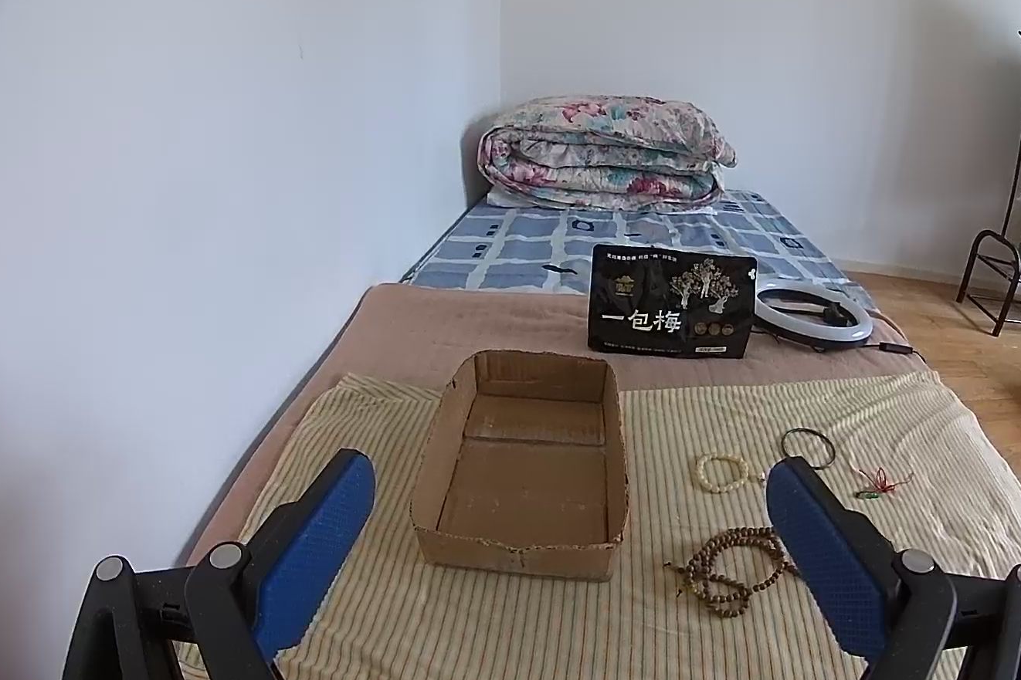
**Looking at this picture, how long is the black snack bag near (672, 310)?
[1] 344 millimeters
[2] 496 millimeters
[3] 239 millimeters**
[3]

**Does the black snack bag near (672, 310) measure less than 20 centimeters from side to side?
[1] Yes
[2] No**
[1]

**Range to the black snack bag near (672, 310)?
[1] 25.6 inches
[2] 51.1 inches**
[1]

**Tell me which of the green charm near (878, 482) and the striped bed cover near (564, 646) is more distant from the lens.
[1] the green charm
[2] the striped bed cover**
[1]

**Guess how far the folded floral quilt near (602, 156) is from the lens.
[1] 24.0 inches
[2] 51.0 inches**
[2]

